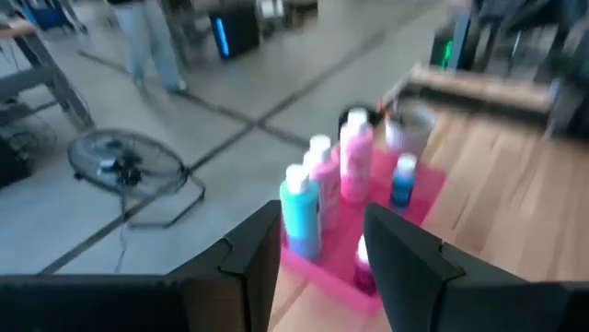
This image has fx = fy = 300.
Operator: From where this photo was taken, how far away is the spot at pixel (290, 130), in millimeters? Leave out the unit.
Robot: 2259
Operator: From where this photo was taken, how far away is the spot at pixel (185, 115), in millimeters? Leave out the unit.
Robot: 2612
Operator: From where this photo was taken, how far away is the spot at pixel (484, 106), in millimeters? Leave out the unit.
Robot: 691
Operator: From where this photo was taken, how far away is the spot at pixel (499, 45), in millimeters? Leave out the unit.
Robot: 2118
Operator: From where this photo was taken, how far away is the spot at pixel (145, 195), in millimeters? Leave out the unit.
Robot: 1591
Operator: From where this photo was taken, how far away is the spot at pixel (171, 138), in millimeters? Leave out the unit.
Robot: 2346
